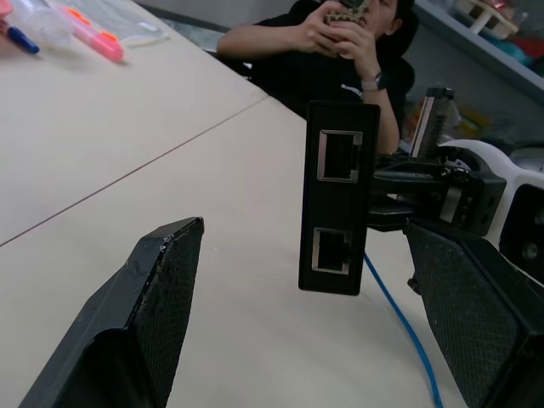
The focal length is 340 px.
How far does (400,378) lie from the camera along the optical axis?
0.833ft

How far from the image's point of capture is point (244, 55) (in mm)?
846

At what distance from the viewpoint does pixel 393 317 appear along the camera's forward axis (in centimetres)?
31.1

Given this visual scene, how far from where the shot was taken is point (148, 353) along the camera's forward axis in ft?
0.205

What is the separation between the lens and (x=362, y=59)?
2.541 feet

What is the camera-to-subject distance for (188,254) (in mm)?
86

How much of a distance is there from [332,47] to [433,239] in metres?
0.789

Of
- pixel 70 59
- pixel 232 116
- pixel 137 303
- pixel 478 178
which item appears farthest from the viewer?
pixel 232 116

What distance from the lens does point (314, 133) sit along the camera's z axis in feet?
0.366

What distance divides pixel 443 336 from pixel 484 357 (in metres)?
0.015

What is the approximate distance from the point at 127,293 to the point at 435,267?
0.234 feet

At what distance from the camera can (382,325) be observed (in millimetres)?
293

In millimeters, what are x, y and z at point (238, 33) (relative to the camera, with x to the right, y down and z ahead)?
(-81, -432, 834)

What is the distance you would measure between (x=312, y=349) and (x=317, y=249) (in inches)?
5.48

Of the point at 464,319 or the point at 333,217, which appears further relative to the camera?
the point at 333,217

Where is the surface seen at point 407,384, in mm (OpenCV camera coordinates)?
(105, 137, 253)

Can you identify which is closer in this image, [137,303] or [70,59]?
[137,303]

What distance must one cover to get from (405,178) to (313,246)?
70 millimetres

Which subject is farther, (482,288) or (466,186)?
(466,186)

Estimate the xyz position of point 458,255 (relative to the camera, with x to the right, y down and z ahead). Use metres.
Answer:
(0.042, 0.011, 0.074)

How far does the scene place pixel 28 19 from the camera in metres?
0.310

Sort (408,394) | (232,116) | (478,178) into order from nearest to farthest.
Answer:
(478,178) < (408,394) < (232,116)

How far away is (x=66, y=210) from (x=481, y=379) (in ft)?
0.753
